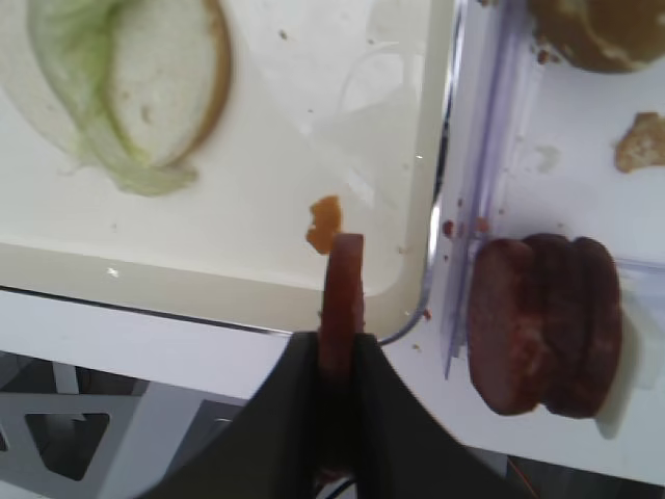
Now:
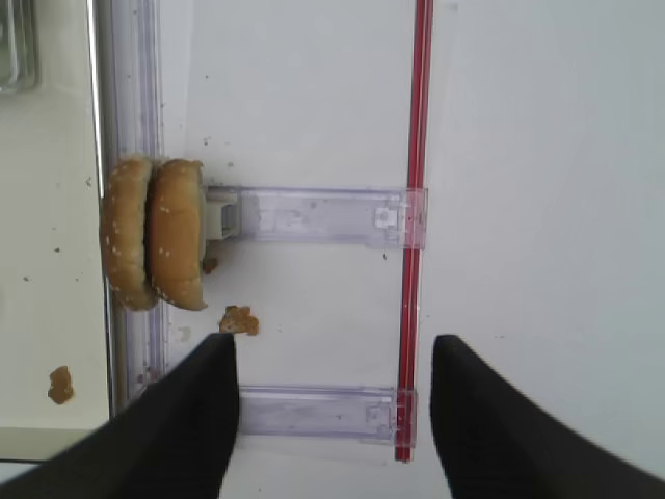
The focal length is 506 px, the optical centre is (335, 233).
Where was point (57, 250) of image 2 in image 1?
out of view
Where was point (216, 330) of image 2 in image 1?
[609, 157]
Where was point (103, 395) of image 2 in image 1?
[388, 246]
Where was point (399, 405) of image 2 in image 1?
out of view
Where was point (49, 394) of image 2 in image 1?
[306, 235]
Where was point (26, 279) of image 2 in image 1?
[288, 37]
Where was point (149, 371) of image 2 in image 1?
[468, 216]
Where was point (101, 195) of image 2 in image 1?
out of view
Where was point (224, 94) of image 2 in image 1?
out of view
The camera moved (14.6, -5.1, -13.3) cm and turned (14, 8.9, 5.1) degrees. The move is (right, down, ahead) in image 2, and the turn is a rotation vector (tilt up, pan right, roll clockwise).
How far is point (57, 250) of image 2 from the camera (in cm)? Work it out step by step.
Same point in image 1: out of view, so can't triangulate
Estimated depth ≈ 32.4 cm
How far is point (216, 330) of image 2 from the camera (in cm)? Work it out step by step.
Same point in image 1: (609, 157)
Lens distortion: small
Corrected for the turn = (609, 157) rotated by (-14, -8.9, -5.1) degrees = (510, 263)
Disparity in x = 510 − 216 = 294 px
Pixels from centre = 510 − 335 = 175 px
Depth = (focal length × move right − pixels from centre × move ahead) / disparity = (506 × 14.6 − 175 × (-13.3)) / 294 = (7387.6 − (-2327.5)) / 294 = 9715.1 / 294 = 33.0 cm
